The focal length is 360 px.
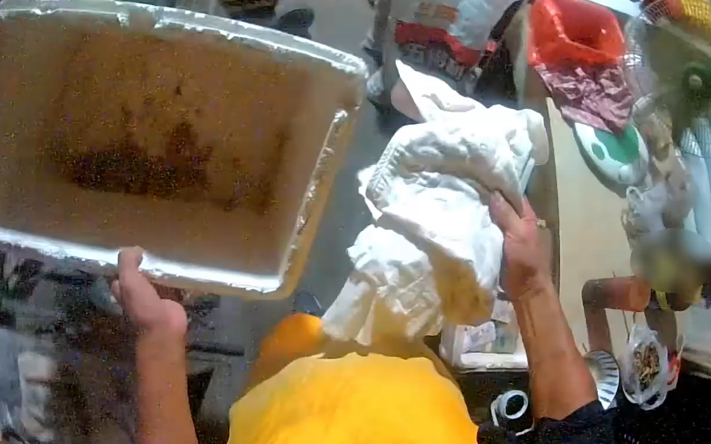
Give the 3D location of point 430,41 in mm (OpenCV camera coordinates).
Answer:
(228, -562, 996)

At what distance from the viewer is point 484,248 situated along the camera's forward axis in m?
0.403

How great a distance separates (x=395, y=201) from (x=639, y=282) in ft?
2.430

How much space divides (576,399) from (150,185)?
0.659 meters

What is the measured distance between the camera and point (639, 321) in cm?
66.5

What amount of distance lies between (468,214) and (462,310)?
0.419 feet

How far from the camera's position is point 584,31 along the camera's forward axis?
0.693 meters

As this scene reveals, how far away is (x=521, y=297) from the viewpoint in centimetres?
39.9

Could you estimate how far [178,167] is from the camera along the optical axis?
1.654ft

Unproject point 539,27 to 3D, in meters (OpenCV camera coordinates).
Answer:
(0.483, -0.531, 0.768)

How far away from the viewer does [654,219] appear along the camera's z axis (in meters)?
0.671

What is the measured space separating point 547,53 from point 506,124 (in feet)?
1.865

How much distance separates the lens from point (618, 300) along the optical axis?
2.277 ft

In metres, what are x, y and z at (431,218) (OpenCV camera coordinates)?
(0.086, -0.005, 0.402)

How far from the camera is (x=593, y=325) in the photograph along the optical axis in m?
0.688

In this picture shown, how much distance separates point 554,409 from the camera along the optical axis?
1.106 ft
